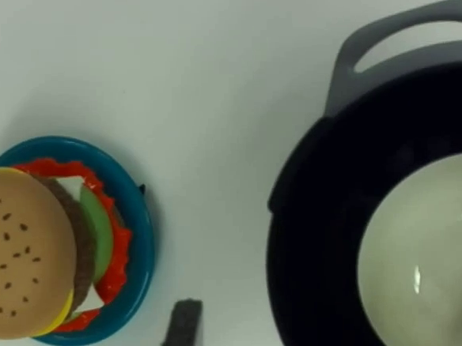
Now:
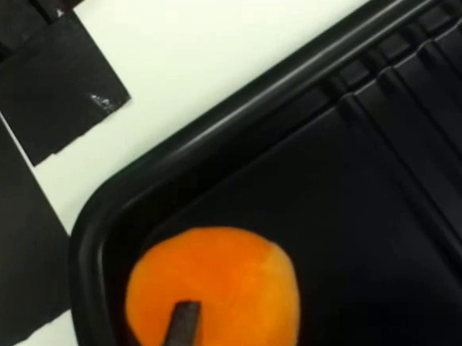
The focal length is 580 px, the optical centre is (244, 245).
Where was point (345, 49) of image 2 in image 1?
out of view
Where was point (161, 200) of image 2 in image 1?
out of view
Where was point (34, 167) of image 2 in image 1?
out of view
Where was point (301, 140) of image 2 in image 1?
out of view
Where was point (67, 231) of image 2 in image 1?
out of view
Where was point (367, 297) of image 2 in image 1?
out of view
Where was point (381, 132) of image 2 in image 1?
out of view
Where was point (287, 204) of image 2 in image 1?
out of view
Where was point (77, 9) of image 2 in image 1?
out of view
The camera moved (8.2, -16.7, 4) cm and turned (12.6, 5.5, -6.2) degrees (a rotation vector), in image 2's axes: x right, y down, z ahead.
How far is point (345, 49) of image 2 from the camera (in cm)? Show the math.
In image 1: out of view, so can't triangulate
Estimated depth ≈ 19.4 cm
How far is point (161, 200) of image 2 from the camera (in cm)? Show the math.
In image 1: out of view, so can't triangulate
Estimated depth ≈ 20.9 cm
